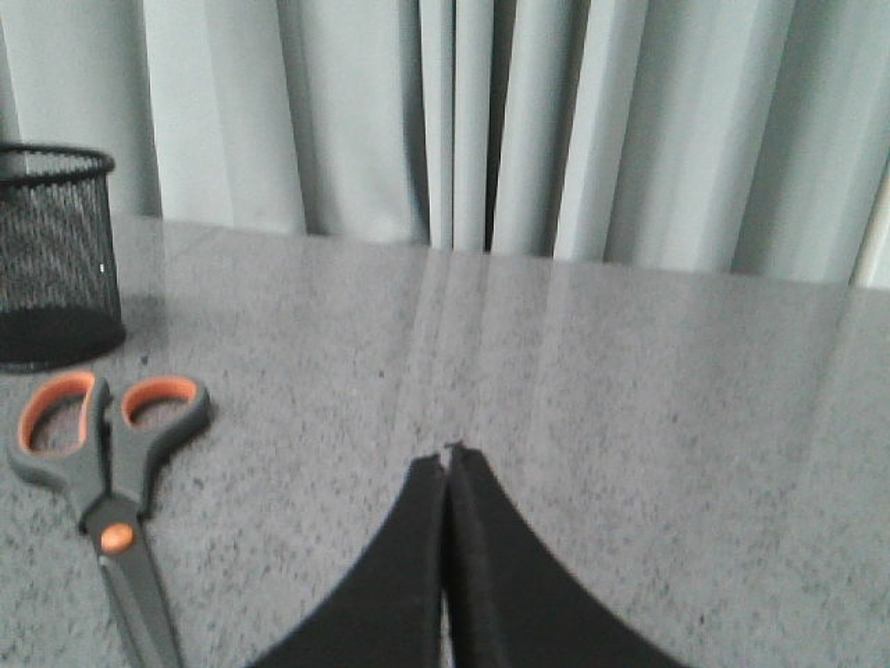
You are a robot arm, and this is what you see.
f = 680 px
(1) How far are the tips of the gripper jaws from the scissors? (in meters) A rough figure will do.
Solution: 0.19
